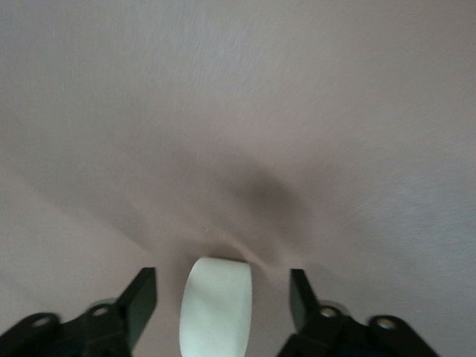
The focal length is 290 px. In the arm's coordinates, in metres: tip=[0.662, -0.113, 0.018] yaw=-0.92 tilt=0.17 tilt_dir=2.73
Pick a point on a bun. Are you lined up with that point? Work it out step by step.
Bun: at (217, 307)
Spot straight below the gripper: (222, 290)
Error right in the image ≈ 0.001 m
Error up in the image ≈ 0.002 m
Image right, in the arm's axes = (cos(yaw), sin(yaw)) = (cos(-0.92), sin(-0.92)) = (0.606, -0.796)
Image up, in the arm's axes = (-sin(yaw), cos(yaw)) = (0.796, 0.606)
Move = error right * image right + error up * image up = 0.001 * (0.606, -0.796) + 0.002 * (0.796, 0.606) = (0.002, 0.000) m
Target = tip + move = (0.662, -0.113) + (0.002, 0.000) = (0.664, -0.113) m
Length of the move = sqrt(0.002^2 + 0.000^2) = 0.002 m
Lined up (within 0.02 m)? 0.002 < 0.02, so yes
